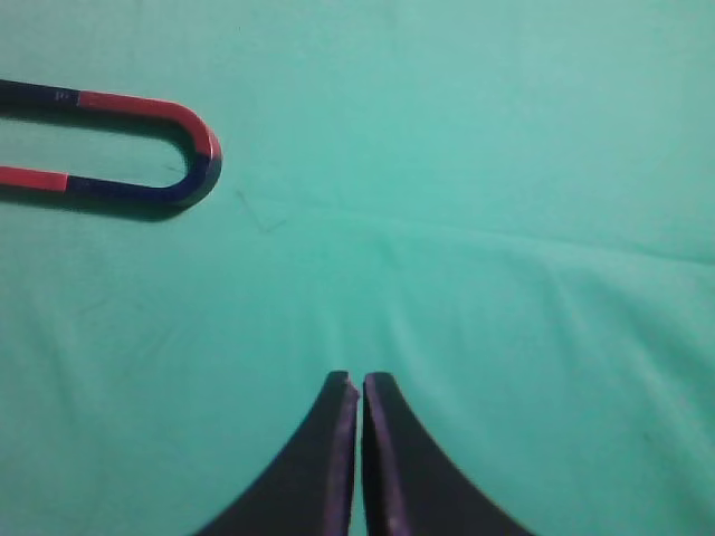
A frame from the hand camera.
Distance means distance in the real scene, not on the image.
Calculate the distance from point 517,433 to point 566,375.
50 mm
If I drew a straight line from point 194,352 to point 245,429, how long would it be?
59 mm
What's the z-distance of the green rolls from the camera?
This photo doesn't show any green rolls.
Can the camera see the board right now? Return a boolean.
False
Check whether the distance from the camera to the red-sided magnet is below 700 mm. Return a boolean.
True
